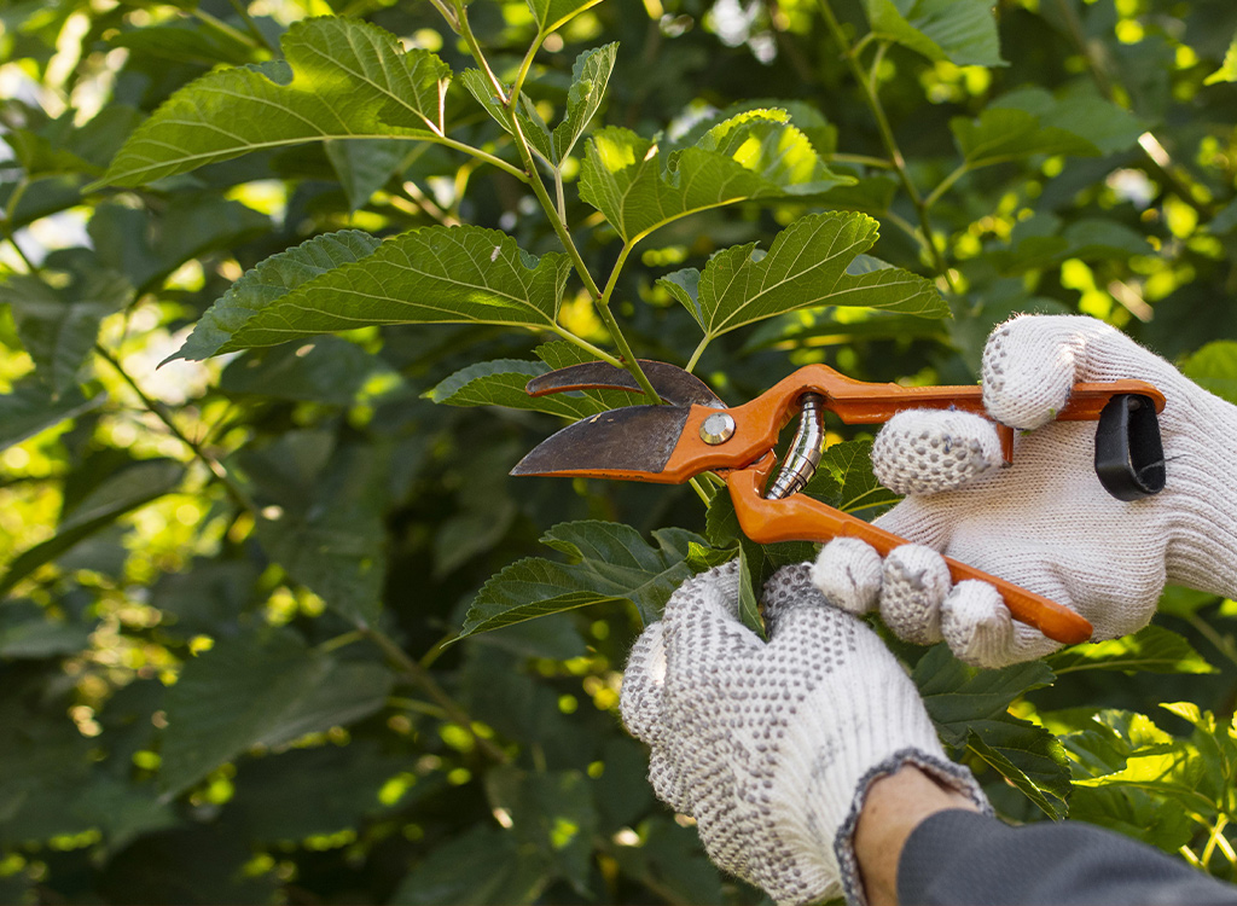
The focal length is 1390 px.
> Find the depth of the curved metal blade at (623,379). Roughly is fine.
46cm.
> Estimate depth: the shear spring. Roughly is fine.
43cm.
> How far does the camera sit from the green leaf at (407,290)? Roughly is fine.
43cm.
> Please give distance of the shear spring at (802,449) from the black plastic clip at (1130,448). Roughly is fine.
10cm.
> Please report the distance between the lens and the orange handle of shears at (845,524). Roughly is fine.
41cm.
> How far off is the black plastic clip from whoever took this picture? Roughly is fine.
41cm.
